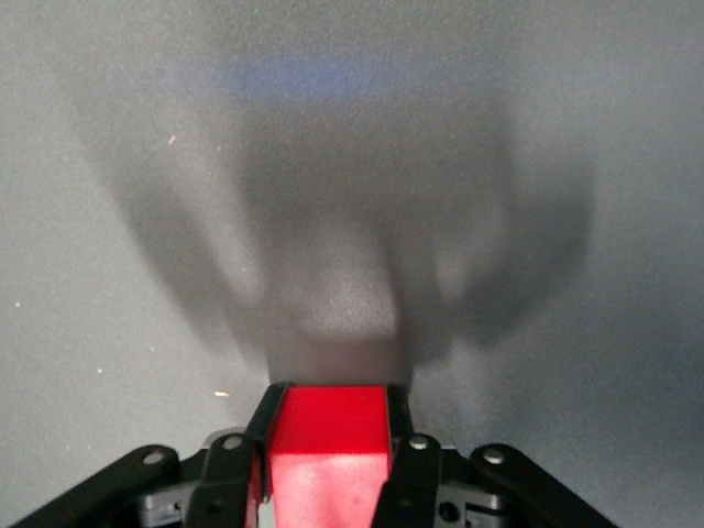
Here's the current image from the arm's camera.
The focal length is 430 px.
In camera coordinates, the surface at (354, 107) has a depth of 4.5 in.
The estimated depth of the red cube at (327, 438) from the camera is 5.1 in.
The surface at (180, 50) lies at roughly 4.3 in from the camera.
The estimated depth of the surface at (463, 139) from the camera is 4.7 in.
The estimated depth of the surface at (17, 196) from the camera is 4.9 in.
The segment joining the red cube at (327, 438) and the surface at (41, 326) has a length of 4.1 in.
Between the surface at (666, 94) and the surface at (41, 326), the one closer to the camera is the surface at (666, 94).
